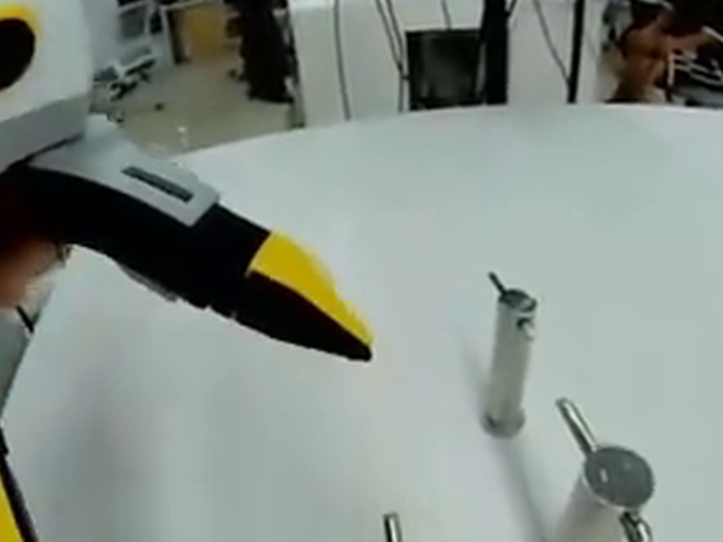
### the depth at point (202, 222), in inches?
6.5 inches

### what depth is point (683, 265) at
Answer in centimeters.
29.6 centimeters

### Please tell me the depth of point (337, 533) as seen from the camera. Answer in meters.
0.175 meters

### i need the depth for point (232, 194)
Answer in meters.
0.426 meters

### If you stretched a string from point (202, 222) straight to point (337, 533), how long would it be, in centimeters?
11.6 centimeters

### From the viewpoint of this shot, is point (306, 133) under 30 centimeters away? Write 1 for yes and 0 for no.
0

